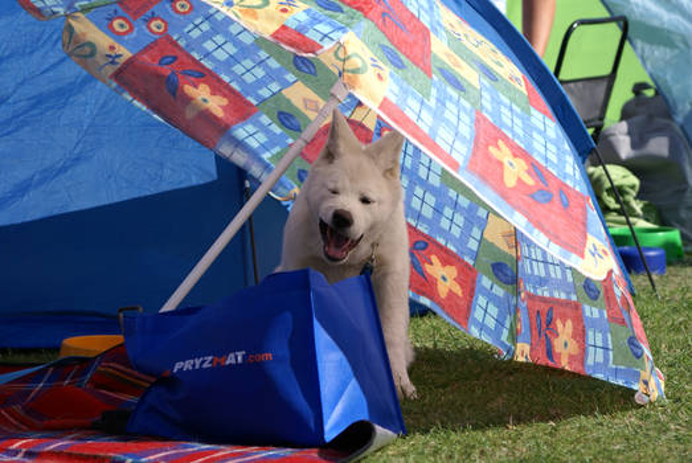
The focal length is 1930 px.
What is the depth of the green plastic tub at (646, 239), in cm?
633.5
